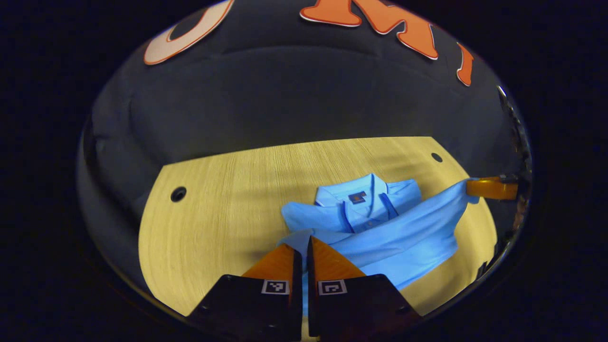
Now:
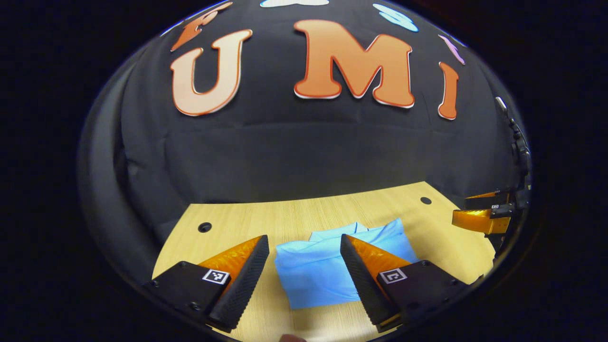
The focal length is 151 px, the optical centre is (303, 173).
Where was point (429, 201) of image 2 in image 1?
[440, 159]
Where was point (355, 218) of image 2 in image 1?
[368, 169]
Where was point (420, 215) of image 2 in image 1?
[434, 172]
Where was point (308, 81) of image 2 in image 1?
[320, 7]
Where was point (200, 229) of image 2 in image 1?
[174, 196]
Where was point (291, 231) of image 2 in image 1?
[290, 187]
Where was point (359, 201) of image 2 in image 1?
[366, 150]
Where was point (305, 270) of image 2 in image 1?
hidden
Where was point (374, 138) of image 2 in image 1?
[393, 78]
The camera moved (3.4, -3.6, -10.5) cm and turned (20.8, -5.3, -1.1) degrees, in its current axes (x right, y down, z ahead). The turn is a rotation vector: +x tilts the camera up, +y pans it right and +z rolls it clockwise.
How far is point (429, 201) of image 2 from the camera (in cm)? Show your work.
Match in image 1: (440, 159)
Lens distortion: too large to triangulate
Estimated depth ≈ 48.0 cm
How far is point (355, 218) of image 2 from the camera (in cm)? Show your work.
Match in image 1: (368, 169)
Lens distortion: too large to triangulate
Estimated depth ≈ 46.3 cm
